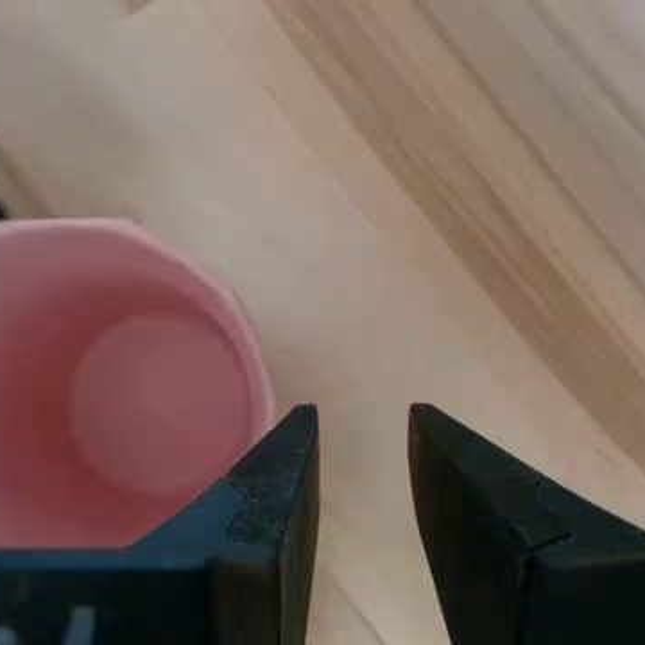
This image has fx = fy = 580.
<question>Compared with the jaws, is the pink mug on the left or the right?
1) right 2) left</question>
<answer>2</answer>
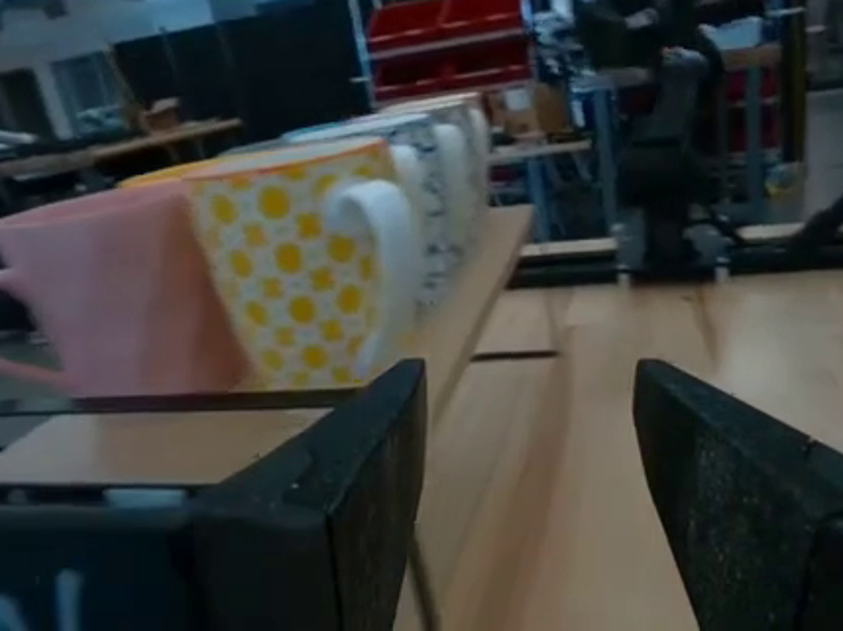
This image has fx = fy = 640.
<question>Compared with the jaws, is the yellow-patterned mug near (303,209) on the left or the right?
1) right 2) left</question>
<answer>2</answer>
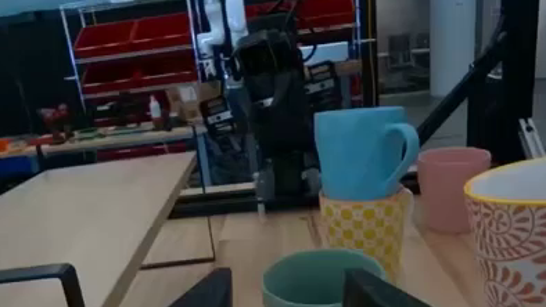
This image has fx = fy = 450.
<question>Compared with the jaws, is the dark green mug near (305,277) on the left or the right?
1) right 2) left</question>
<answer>1</answer>
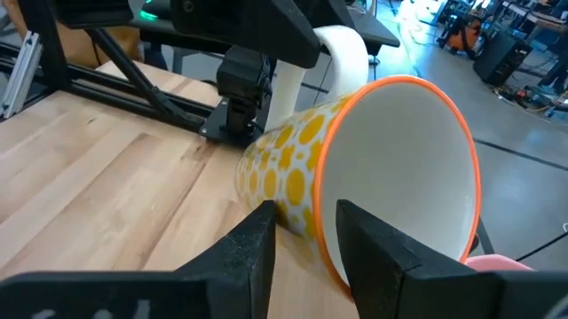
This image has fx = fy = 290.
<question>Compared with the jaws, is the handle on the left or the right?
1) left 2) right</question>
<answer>2</answer>
